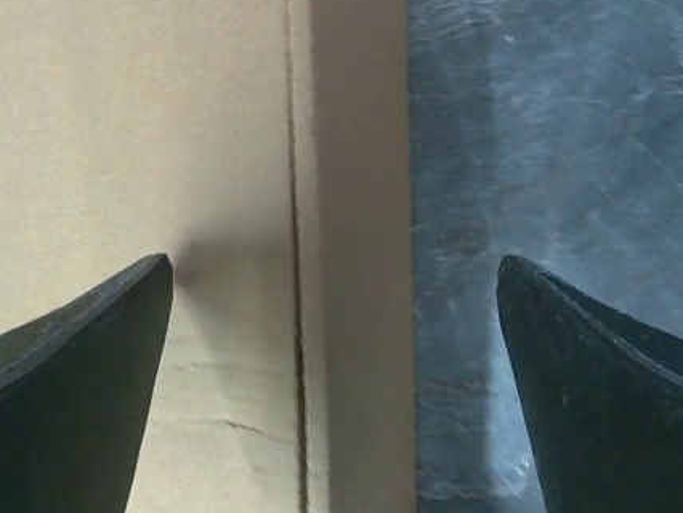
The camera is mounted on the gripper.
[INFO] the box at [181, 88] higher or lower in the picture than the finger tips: higher
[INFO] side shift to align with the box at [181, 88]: left by 0.036 m
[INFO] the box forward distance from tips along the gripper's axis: 0.033 m
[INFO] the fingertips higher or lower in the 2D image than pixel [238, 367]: higher
